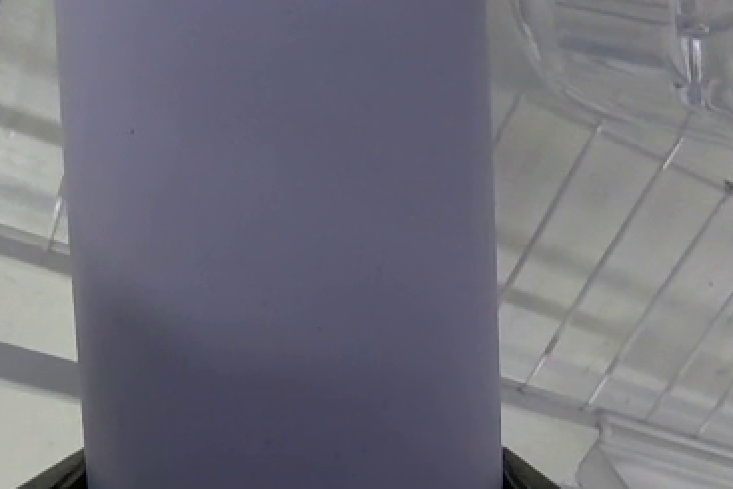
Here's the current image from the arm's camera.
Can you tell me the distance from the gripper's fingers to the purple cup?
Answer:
5.5cm away.
